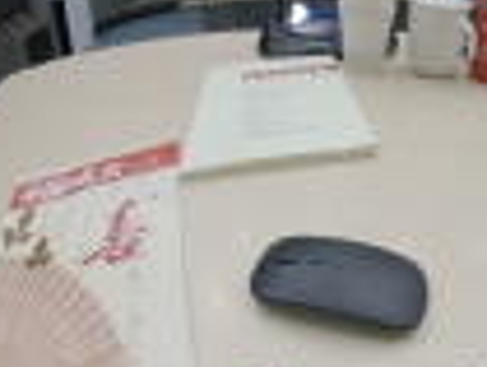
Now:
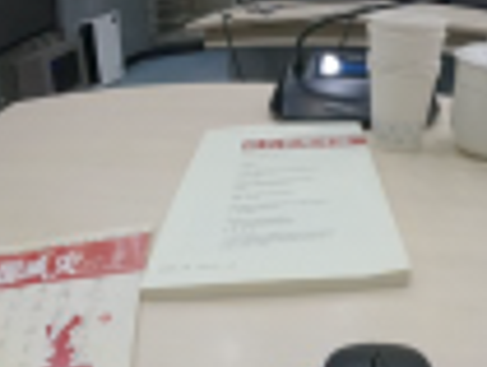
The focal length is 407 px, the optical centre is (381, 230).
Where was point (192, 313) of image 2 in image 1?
[222, 185]
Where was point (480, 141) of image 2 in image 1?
[430, 64]
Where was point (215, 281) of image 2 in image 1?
[238, 161]
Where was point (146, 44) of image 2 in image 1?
[114, 11]
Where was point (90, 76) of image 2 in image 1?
[62, 48]
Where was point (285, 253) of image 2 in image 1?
[286, 140]
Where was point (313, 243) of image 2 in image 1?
[306, 134]
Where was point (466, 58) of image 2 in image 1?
[416, 0]
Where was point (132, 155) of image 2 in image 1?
[146, 94]
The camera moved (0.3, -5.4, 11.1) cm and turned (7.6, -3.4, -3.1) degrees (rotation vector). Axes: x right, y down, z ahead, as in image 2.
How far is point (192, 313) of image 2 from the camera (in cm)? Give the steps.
In image 1: (222, 185)
Lens distortion: too large to triangulate
Depth ≈ 23.5 cm
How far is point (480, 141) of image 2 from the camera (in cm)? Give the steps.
In image 1: (430, 64)
Lens distortion: too large to triangulate
Depth ≈ 41.6 cm
